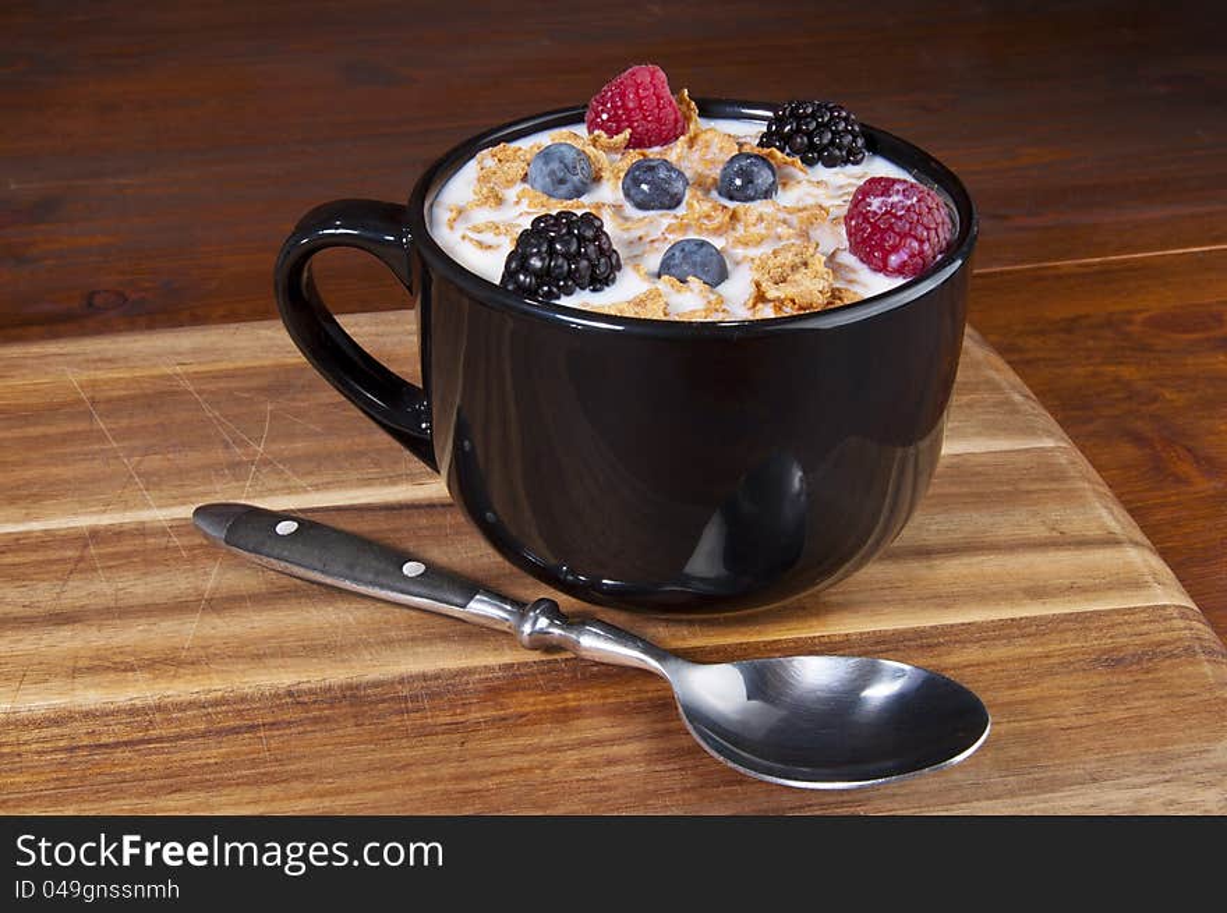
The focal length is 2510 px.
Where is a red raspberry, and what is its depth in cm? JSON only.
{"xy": [897, 226], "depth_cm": 51.8}
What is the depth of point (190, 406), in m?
0.644
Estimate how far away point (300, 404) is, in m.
0.645
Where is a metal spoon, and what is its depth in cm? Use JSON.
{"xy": [711, 699], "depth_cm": 53.1}
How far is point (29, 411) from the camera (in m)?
0.640
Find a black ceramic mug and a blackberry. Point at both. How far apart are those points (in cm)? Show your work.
Black ceramic mug: at (656, 407), depth ≈ 49.9 cm
Blackberry: at (561, 257), depth ≈ 50.4 cm
Offset in the image plane ≈ 3.6 cm
Depth offset = 50.4 − 49.9 = 0.5 cm
Distance = √(offset in the image plane² + depth offset²) = √(3.6² + 0.5²) = 3.6 cm
